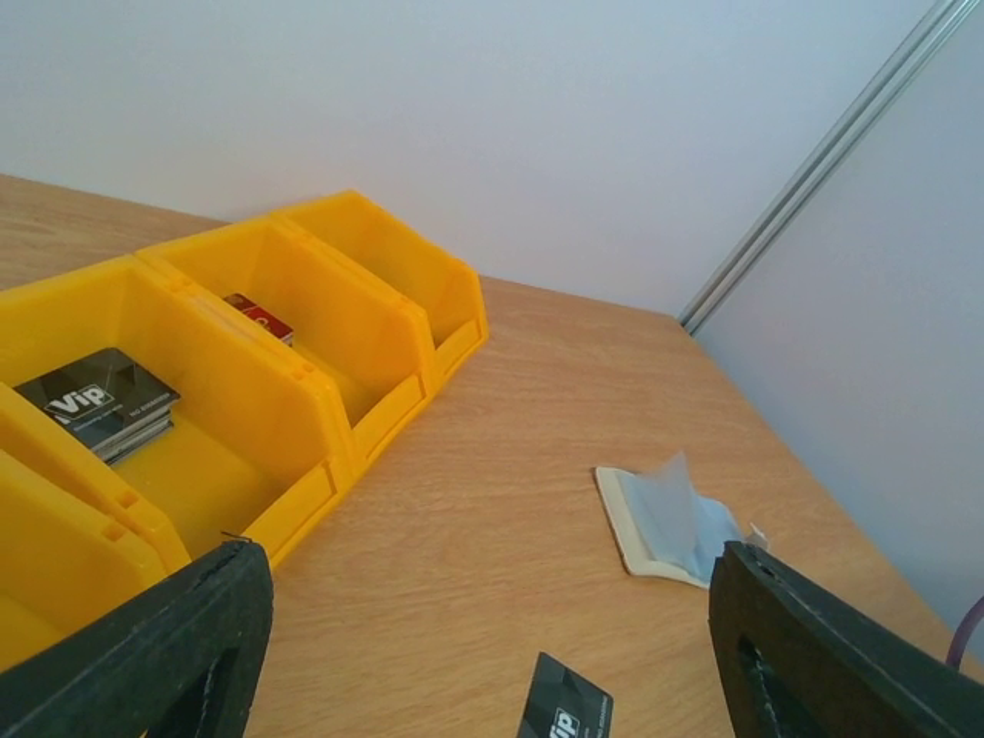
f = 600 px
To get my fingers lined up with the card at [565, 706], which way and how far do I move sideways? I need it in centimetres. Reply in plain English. Measured left/right from the fingertips, the card at [565, 706] sits 4.2 cm right.
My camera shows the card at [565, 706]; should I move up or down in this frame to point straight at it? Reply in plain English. For the jaws to point directly at the card at [565, 706], the camera frame direction is down.
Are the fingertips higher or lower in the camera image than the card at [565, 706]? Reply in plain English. In the camera image, the fingertips appear higher than the card at [565, 706].
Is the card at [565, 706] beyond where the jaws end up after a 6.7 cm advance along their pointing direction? Yes.
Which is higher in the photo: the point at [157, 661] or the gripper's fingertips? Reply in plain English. In the photo, the gripper's fingertips appear higher than the point at [157, 661].
